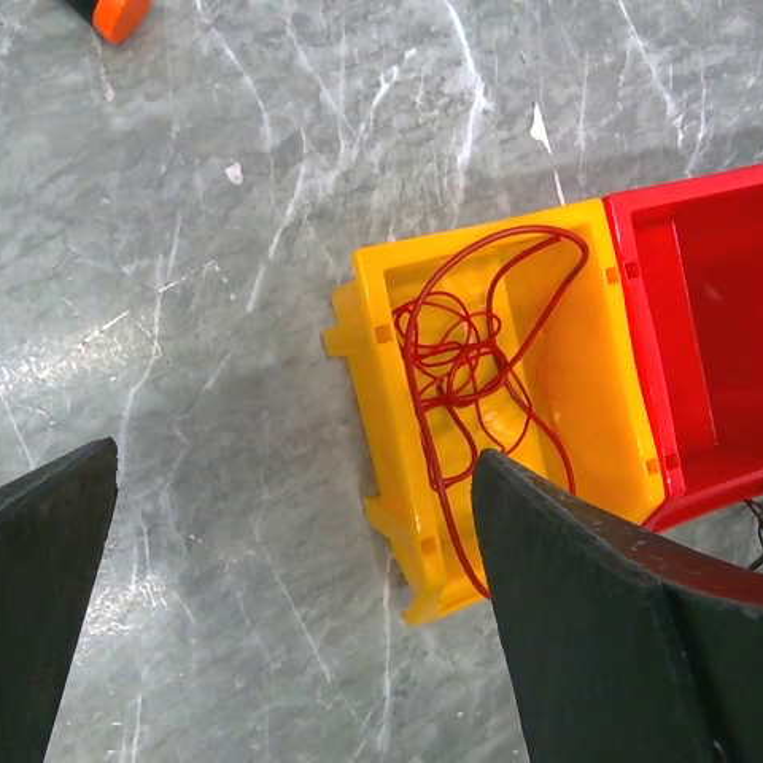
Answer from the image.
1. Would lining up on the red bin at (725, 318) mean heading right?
Yes.
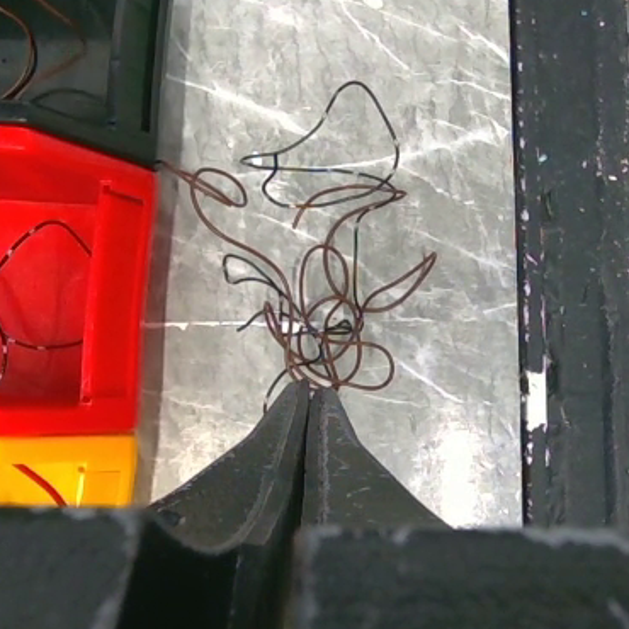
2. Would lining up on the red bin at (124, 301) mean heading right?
No.
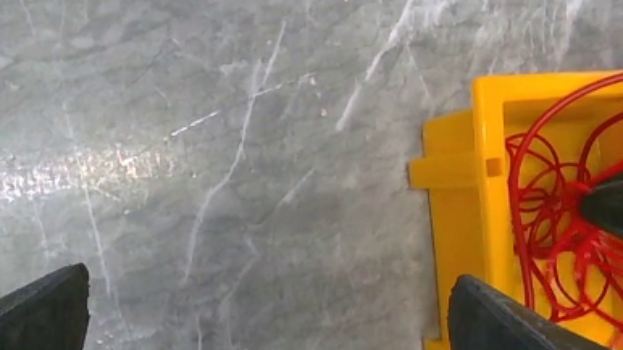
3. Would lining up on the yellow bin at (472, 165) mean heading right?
Yes.
